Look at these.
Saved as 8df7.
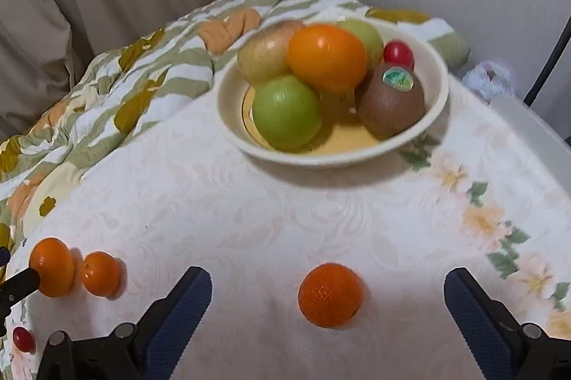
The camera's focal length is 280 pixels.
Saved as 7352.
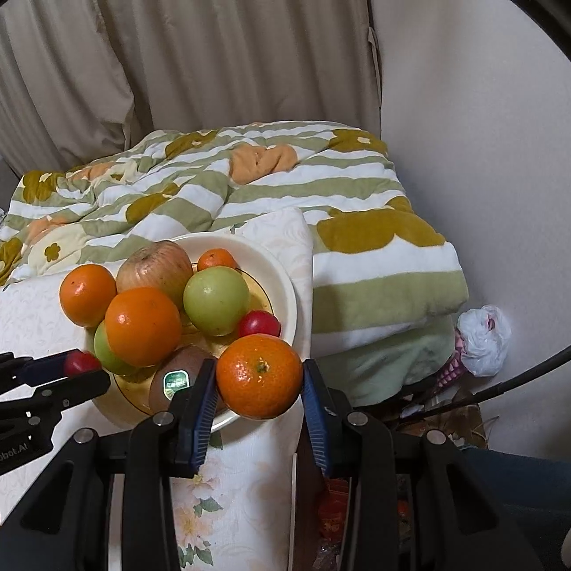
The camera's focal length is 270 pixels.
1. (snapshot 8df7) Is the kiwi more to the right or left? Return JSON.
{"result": "right"}
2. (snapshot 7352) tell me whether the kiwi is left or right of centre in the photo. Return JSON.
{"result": "left"}
